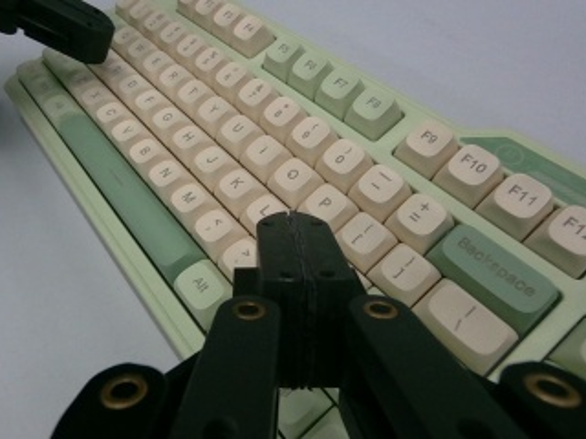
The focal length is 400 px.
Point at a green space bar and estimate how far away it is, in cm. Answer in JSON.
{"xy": [167, 242], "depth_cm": 16.0}
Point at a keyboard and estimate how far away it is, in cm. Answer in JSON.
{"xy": [224, 128], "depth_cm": 18.4}
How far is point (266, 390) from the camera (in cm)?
5.1
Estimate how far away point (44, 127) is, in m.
0.22
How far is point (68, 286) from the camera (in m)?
0.19
